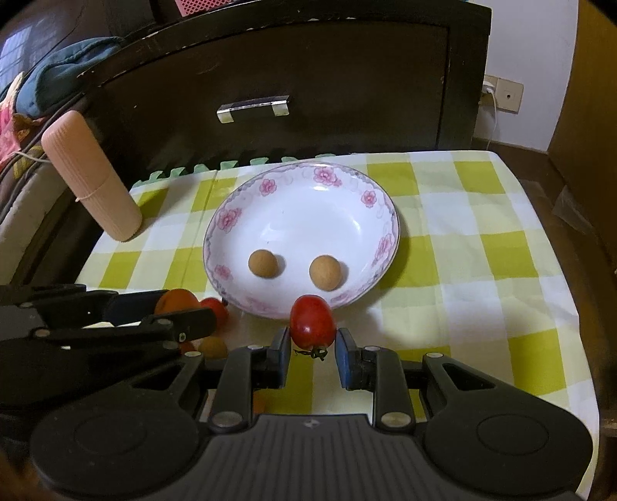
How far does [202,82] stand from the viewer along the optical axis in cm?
28.3

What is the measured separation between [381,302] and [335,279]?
0.151 feet

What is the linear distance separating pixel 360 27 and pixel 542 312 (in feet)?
1.088

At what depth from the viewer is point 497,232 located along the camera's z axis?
0.833 feet

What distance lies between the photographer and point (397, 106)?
288 mm

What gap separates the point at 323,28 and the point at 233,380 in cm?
31.7

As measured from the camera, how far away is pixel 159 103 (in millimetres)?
305

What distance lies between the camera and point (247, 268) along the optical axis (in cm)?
27.1

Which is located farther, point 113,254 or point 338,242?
point 113,254

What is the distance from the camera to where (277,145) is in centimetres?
35.7

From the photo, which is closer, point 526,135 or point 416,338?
point 416,338

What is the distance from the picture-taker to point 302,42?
0.238 meters

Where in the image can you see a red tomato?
(312, 321)

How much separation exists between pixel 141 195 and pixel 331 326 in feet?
1.281

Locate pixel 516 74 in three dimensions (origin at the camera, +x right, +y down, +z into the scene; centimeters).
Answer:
(52.8, -49.8, 46.7)

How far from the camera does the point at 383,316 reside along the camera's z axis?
0.768ft

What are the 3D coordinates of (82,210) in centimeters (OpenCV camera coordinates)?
(-36.1, -9.0, 34.2)

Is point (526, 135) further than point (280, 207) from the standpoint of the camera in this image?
Yes

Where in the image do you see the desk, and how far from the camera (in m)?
(482,270), 0.237 m
